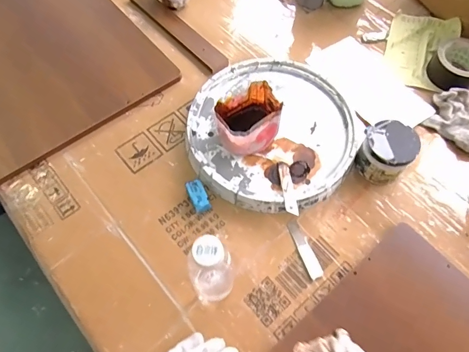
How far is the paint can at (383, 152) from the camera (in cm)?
60.1
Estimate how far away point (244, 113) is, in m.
0.554
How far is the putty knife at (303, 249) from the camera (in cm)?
55.8
